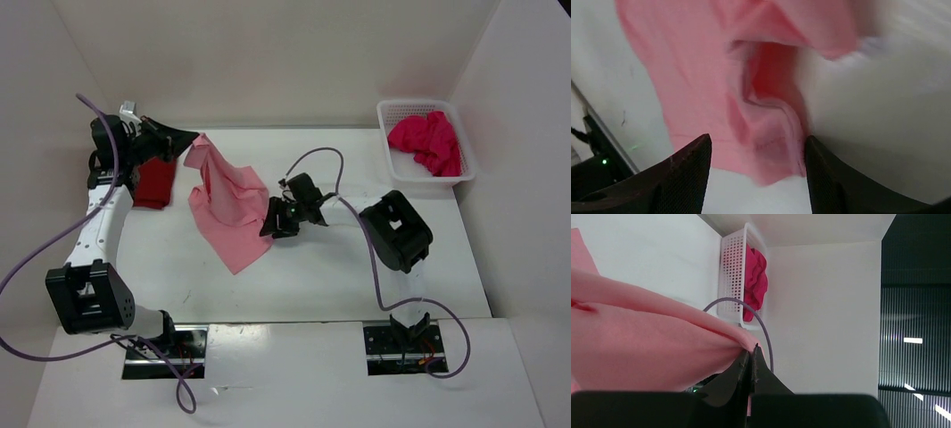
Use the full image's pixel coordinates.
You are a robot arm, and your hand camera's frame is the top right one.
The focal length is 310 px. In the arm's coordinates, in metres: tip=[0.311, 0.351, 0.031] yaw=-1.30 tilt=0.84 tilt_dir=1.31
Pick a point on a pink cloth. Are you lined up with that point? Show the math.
Pink cloth: pixel (771, 112)
Where the gripper would land, going straight down: (766, 137)
Error right in the image ≈ 0.002 m
Error up in the image ≈ 0.014 m
Image right, in the arm's axes = (cos(yaw), sin(yaw)) = (cos(-1.30), sin(-1.30)) = (0.267, -0.964)
Image up, in the arm's axes = (-sin(yaw), cos(yaw)) = (0.964, 0.267)
Move = error right × image right + error up × image up = 0.002 × (0.267, -0.964) + 0.014 × (0.964, 0.267) = (0.014, 0.002) m
New position = tip + move = (0.311, 0.351) + (0.014, 0.002) = (0.325, 0.353) m
Length of the move = √(0.014² + 0.002²) = 0.014 m
Lined up (within 0.02 m)? 0.014 < 0.02, so yes
